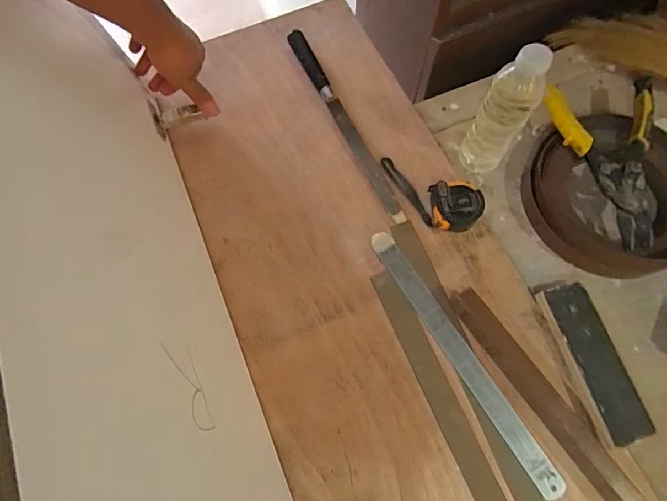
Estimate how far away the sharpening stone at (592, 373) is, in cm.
48.2
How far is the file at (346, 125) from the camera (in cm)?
59.4
